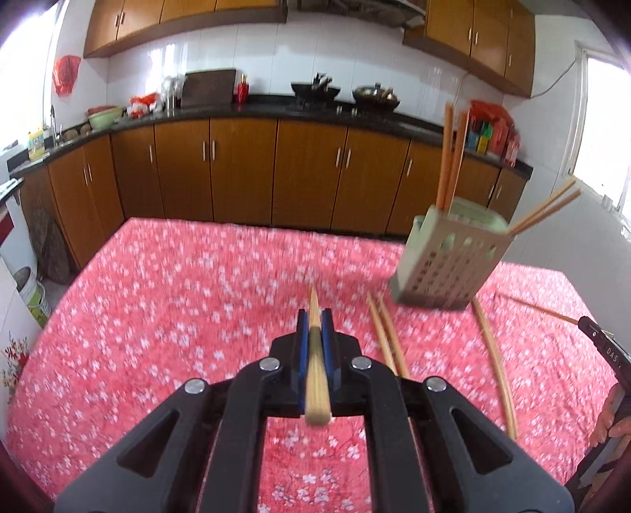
Say how far pixel 253,308 is from pixel 204,251. Measure in inches. Digits only.
Answer: 5.2
From the camera's point of view, is pixel 314,178 or pixel 280,364 farther away?
Answer: pixel 314,178
Identify whichever of pixel 238,271 and pixel 324,456 lies farther from the camera.
Answer: pixel 238,271
Give the 3D distance separating pixel 386,384 and pixel 314,178. Measure in inches. Digits only.
Answer: 52.3
